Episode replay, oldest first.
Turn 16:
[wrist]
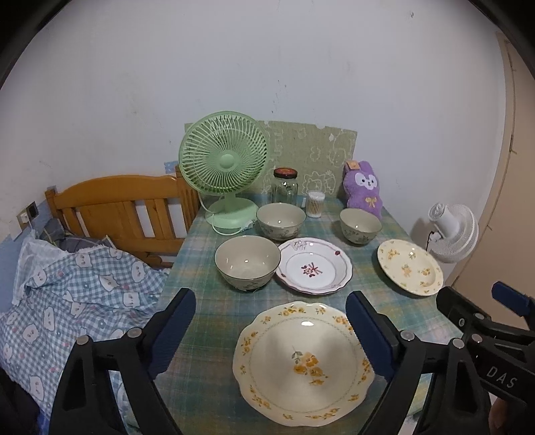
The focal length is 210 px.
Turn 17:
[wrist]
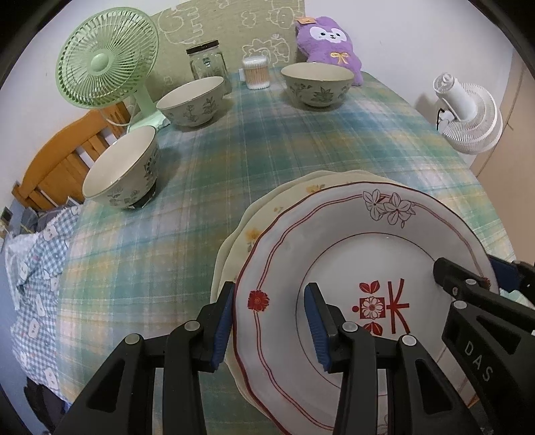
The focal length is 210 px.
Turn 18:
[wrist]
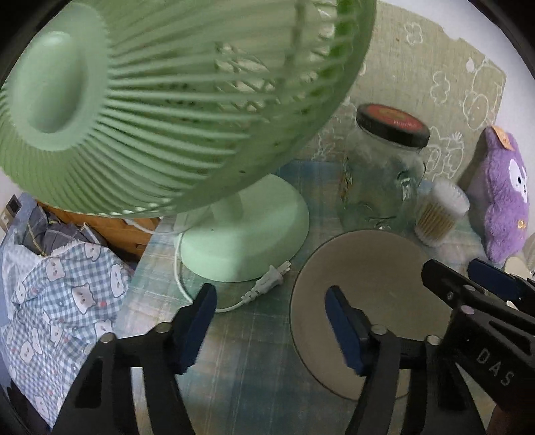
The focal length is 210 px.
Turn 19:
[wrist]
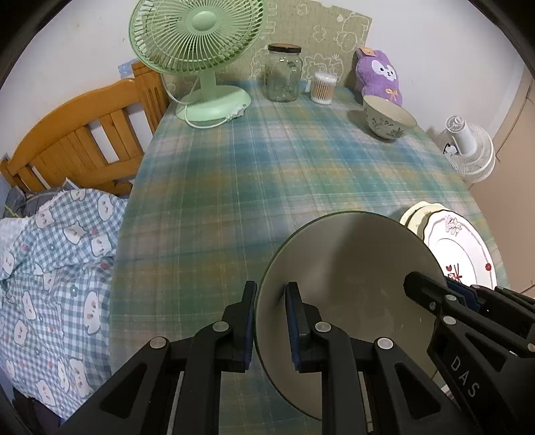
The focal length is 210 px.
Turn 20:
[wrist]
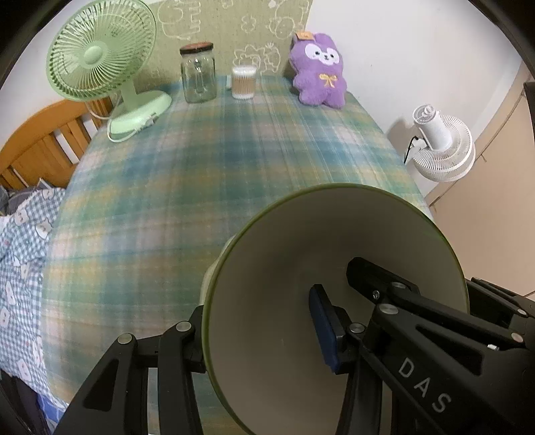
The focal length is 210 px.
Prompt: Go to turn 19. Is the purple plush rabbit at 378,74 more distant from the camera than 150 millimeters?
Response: Yes

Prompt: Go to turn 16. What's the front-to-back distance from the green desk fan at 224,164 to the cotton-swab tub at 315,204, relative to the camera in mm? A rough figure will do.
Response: I'd say 195 millimeters.

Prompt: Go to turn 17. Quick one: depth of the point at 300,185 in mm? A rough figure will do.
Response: It's roughly 169 millimeters from the lens.

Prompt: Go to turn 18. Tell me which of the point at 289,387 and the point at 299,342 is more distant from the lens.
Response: The point at 289,387, it's more distant.

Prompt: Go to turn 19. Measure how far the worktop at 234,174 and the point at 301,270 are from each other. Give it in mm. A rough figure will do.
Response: approx 195 millimeters

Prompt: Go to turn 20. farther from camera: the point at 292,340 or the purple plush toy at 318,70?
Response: That's the purple plush toy at 318,70.

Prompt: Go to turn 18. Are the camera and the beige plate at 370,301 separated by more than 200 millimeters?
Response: No

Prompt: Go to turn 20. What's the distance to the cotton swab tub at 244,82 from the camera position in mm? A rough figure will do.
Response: It's roughly 355 millimeters from the lens.

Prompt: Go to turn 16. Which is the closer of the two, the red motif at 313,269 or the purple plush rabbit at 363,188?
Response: The nearer one is the red motif.

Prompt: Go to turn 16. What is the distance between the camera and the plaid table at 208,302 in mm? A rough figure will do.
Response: 376 millimeters or so.

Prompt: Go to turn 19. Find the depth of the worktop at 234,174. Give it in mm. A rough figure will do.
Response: About 278 millimeters.

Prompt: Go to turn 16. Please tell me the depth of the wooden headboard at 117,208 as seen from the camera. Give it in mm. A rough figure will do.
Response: Roughly 704 millimeters.

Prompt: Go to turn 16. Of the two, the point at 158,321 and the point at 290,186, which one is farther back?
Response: The point at 290,186 is farther.

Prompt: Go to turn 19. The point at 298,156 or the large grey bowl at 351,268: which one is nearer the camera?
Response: Pretty sure it's the large grey bowl at 351,268.

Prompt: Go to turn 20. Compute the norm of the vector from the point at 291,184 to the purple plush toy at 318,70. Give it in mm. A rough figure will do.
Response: Somewhere around 311 millimeters.

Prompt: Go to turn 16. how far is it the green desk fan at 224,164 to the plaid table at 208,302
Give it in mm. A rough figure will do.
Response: Around 294 millimeters, point to point.

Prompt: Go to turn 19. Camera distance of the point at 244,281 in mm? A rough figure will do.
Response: Roughly 205 millimeters from the viewpoint.

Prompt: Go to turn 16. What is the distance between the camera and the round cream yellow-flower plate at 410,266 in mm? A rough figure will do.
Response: It's roughly 461 millimeters from the lens.

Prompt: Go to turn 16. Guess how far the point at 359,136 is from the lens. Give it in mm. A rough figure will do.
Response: Roughly 627 millimeters.

